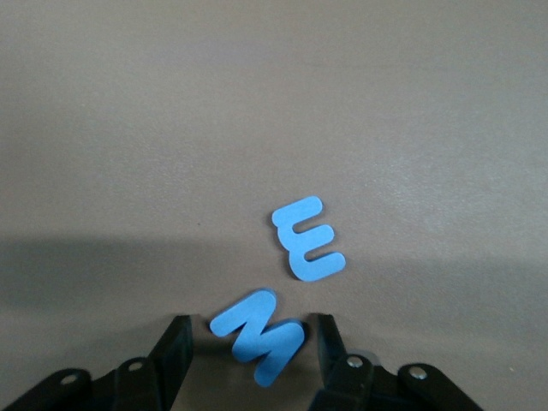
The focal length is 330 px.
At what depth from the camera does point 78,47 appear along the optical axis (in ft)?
0.56

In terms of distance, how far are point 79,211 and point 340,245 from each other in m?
0.13

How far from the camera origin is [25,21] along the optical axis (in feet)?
0.56

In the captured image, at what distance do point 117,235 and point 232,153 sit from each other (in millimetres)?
69

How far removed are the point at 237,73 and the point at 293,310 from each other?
12.1 centimetres

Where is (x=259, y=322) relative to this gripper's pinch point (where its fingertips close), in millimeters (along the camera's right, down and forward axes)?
(3, -6, -11)

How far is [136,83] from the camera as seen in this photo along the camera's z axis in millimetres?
167

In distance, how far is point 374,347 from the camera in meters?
0.16

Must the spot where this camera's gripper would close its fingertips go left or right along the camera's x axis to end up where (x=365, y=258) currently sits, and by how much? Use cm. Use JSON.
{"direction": "right", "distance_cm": 5.4}

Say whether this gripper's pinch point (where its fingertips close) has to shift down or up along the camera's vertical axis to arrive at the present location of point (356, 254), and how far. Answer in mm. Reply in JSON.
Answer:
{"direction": "up", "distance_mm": 37}

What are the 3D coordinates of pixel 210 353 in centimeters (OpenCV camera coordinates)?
(-3.1, 7.0, 15.8)

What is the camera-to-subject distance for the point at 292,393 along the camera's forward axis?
0.16 metres

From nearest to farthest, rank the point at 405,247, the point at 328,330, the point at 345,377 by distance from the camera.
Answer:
the point at 345,377 < the point at 328,330 < the point at 405,247

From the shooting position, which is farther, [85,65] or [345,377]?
[85,65]

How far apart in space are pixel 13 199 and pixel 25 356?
3.06 inches

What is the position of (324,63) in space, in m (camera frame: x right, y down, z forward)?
(0.024, -0.072, 0.166)

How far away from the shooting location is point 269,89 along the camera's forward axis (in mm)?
166

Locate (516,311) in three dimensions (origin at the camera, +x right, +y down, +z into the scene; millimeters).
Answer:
(115, 50, 156)

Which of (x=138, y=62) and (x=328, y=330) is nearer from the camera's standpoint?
(x=328, y=330)

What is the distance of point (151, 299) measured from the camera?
0.16 metres

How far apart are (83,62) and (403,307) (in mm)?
202

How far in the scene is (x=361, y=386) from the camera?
9.8cm

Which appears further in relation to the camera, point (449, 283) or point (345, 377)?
point (449, 283)

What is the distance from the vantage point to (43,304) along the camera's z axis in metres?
0.16

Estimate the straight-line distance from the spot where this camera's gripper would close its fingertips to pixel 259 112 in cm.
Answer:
10.7

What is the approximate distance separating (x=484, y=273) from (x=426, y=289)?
2.9 cm

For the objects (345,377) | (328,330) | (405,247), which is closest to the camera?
(345,377)
